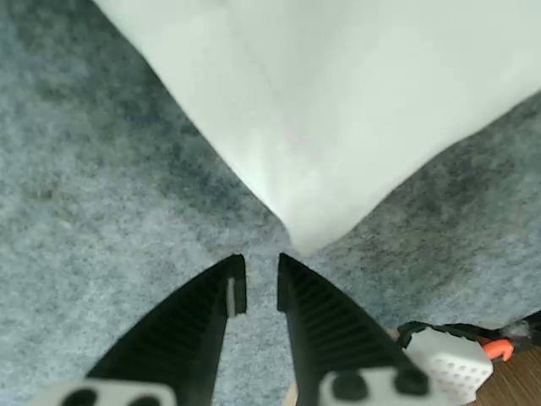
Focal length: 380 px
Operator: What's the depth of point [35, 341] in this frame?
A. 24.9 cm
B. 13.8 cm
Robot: B
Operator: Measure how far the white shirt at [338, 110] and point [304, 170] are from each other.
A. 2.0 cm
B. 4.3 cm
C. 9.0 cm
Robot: A
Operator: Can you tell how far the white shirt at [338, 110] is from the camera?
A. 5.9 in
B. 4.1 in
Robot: B
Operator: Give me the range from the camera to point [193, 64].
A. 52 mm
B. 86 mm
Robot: B
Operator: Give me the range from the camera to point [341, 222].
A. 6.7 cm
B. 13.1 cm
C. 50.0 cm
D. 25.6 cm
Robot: B
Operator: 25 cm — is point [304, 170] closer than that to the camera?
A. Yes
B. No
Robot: A
